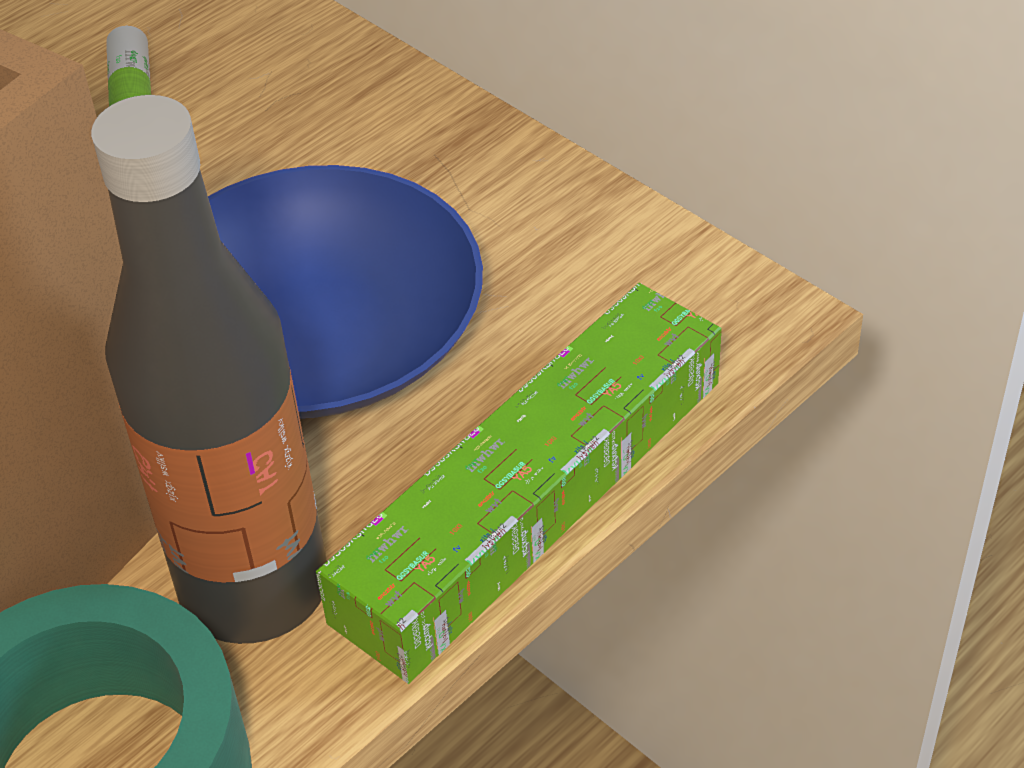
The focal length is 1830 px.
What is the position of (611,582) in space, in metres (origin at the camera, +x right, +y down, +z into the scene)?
(0.079, 0.157, 1.450)

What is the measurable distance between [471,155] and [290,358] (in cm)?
15.6

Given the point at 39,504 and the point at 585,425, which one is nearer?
the point at 39,504

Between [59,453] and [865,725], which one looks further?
[865,725]

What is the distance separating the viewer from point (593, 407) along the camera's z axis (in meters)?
0.730

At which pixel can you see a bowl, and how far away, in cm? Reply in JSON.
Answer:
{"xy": [353, 276], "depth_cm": 83.2}

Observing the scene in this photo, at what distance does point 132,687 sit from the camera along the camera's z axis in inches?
26.98

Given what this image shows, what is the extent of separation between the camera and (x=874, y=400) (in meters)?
1.071

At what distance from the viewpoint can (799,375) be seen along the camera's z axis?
0.793 meters

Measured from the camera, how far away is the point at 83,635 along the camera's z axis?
2.169 ft

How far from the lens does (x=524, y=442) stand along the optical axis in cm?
71.9

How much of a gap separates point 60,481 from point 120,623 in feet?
0.194

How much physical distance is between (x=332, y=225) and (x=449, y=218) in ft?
0.200

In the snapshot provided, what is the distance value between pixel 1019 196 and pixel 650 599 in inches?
23.62

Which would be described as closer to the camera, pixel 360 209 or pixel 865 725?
pixel 360 209

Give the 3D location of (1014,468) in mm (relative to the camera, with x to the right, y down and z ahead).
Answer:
(490, 82, 1788)

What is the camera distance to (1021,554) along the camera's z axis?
1718mm

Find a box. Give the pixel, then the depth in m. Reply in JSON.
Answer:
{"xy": [518, 481], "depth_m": 0.706}

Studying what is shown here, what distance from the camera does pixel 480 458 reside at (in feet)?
2.344
